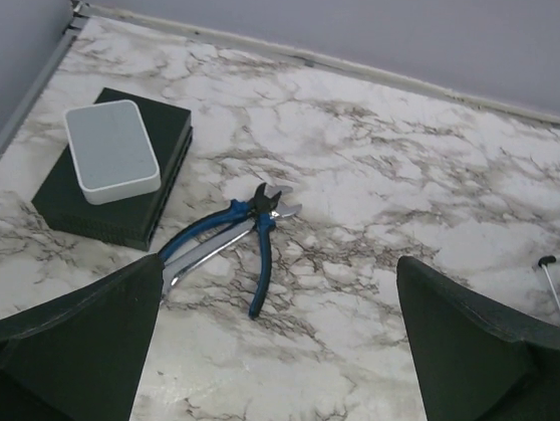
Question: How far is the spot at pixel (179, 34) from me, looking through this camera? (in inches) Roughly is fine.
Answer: About 24 inches.

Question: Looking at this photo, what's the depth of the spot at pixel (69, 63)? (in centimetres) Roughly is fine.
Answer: Maybe 53 centimetres.

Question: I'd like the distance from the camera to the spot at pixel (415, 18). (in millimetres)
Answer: Roughly 573 millimetres.

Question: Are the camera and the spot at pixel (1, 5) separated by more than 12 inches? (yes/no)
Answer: yes

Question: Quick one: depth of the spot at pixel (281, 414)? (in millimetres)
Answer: I'd say 352 millimetres.

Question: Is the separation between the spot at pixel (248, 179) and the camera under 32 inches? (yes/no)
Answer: yes

